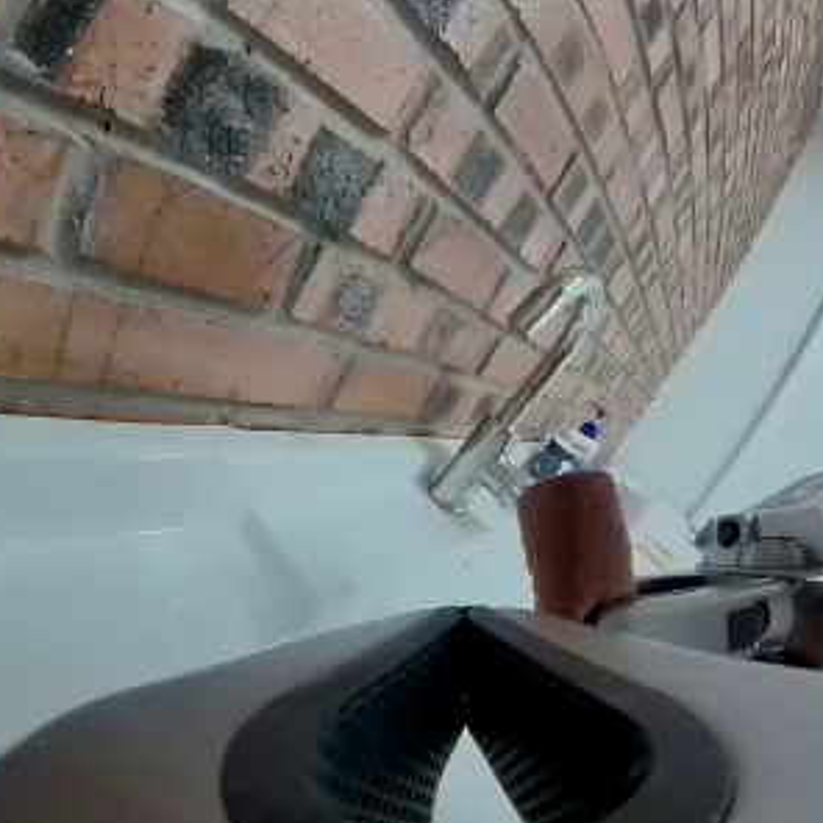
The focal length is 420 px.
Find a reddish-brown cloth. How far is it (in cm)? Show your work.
Location: (571, 515)
Edge pixels: (527, 557), (626, 538)
Size in pixels = √((626 - 527)² + (557 - 538)²) = 101 px
Actual size ≈ 4.6 cm
Distance from the camera = focal length × actual size / size in pixels = 420 × 4.6 / 101 = 19.1 cm
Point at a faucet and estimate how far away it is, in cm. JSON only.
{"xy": [576, 287], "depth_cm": 29.0}
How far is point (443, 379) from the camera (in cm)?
41.2
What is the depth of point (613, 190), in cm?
42.2
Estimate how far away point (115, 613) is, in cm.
15.7
